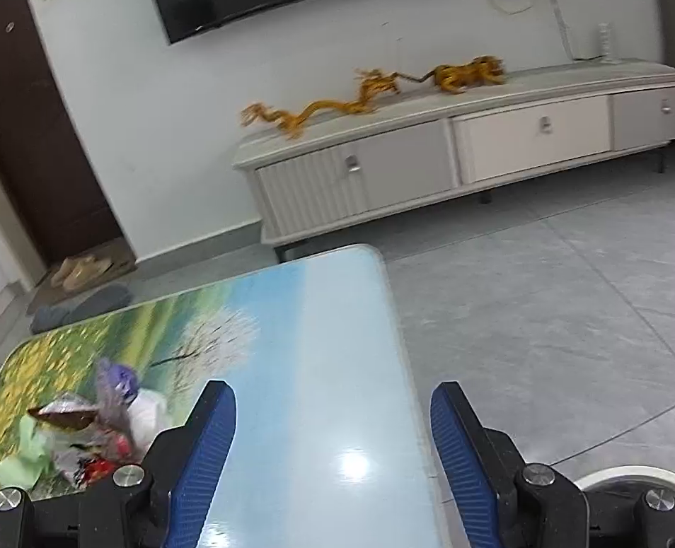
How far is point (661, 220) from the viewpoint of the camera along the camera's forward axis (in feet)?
3.671

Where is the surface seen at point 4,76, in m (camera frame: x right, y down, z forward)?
(-1.827, -1.101, 1.691)

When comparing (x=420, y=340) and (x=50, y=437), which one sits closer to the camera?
(x=50, y=437)

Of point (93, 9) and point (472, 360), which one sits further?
point (93, 9)

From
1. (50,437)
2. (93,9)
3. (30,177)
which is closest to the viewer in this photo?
(50,437)

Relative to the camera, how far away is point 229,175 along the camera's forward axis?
152.8 cm

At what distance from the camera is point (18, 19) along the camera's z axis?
5.058ft

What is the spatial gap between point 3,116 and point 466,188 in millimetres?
2429

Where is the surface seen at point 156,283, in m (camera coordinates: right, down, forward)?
(-0.725, 0.035, 1.646)

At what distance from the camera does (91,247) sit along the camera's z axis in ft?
7.491

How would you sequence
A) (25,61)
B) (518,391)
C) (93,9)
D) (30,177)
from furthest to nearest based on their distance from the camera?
(30,177) → (25,61) → (93,9) → (518,391)

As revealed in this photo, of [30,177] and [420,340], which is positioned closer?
[420,340]

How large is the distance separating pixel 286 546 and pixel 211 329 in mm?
267

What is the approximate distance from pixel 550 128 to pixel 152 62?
4.415 feet

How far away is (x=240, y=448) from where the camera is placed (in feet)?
1.021

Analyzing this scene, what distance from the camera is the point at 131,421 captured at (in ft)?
1.060

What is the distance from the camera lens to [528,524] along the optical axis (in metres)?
0.067

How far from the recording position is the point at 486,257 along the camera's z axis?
3.990ft

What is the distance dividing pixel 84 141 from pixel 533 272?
1.597 meters

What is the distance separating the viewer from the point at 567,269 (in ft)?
3.532

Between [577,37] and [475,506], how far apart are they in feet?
6.019

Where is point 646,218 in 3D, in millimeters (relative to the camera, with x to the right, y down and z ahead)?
(1008, -187, 1155)

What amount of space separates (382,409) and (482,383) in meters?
0.626
